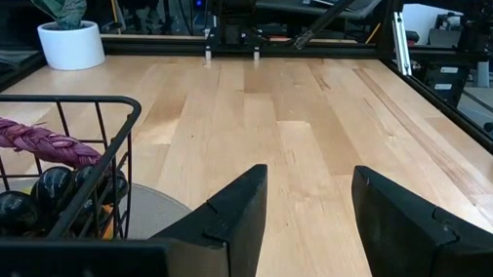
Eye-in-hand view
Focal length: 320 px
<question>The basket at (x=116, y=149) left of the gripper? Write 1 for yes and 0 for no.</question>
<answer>1</answer>
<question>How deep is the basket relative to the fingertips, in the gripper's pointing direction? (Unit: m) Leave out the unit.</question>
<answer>0.068</answer>
